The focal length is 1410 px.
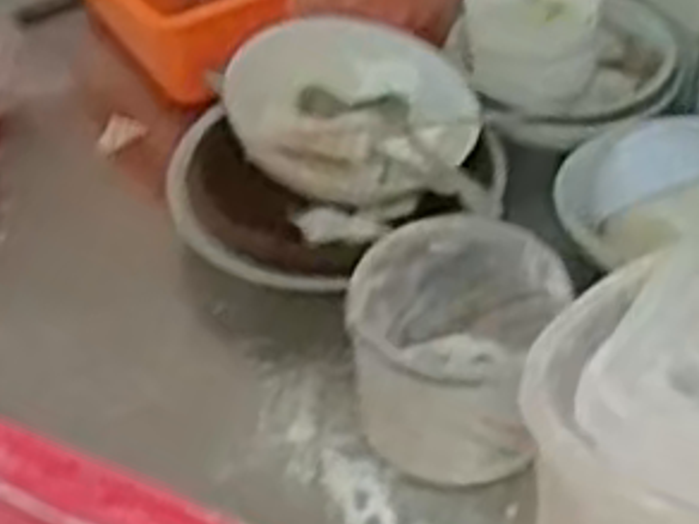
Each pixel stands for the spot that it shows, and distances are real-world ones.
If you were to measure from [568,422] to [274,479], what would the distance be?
25.1 centimetres

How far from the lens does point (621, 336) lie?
2.098 ft

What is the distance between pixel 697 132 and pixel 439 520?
12.38 inches

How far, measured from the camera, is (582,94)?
3.246 feet

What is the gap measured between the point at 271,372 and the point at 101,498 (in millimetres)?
156

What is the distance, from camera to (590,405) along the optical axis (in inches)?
24.62

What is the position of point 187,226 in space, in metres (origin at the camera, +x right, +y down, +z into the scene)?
(-0.111, -0.025, 0.961)

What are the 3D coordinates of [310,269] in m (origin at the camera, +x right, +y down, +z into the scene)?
(-0.026, 0.005, 0.913)

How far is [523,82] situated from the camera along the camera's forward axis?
99.3 cm

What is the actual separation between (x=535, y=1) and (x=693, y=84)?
140 millimetres

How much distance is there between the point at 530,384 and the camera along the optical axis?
638mm

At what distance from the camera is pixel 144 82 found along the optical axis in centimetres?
112.6

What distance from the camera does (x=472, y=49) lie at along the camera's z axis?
3.307 feet

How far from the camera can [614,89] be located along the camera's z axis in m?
0.989

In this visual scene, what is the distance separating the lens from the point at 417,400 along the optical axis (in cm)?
83.4

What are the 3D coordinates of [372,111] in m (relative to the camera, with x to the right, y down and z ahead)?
(0.015, -0.104, 0.970)

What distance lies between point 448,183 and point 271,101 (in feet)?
0.533
